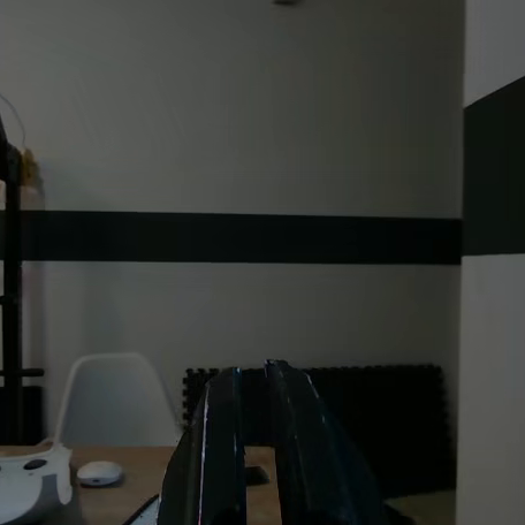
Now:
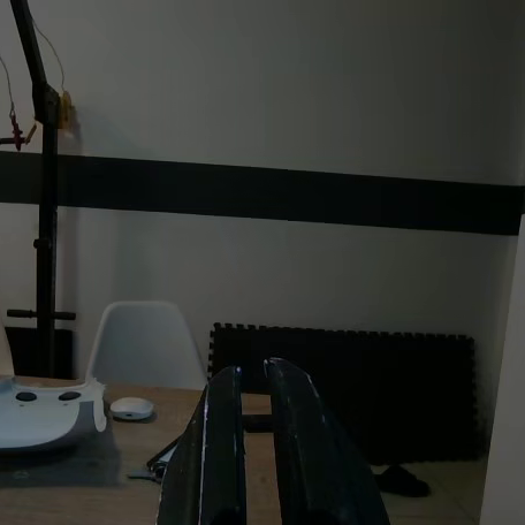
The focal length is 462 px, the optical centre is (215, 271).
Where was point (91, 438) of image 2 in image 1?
[56, 511]
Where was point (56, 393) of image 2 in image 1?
[21, 462]
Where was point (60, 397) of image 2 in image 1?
[25, 467]
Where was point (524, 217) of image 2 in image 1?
[464, 258]
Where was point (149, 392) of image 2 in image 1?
[117, 453]
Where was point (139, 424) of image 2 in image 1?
[108, 489]
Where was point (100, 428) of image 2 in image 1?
[65, 501]
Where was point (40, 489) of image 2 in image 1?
out of view
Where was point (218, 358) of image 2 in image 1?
[192, 405]
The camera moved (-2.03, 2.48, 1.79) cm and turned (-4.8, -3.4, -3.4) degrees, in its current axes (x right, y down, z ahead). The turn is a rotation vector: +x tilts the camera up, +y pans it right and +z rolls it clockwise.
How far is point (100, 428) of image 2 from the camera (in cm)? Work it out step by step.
In image 1: (65, 501)
Lens distortion: small
With the camera's turn undone = (65, 501) rotated by (4.8, 3.4, 3.4) degrees = (88, 443)
Disparity in y = 443 - 428 = 15 px
Pixels from centre = 443 - 271 = 172 px
Depth = (focal length · move down - pixels from centre · move ahead) / disparity = (462 · 2.48 - 172 · 1.79) / 15 = (1145.76 - 307.88) / 15 = 837.88 / 15 = 55.9 cm
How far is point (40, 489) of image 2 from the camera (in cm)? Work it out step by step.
In image 1: out of view, so can't triangulate
Estimated depth ≈ 49.7 cm
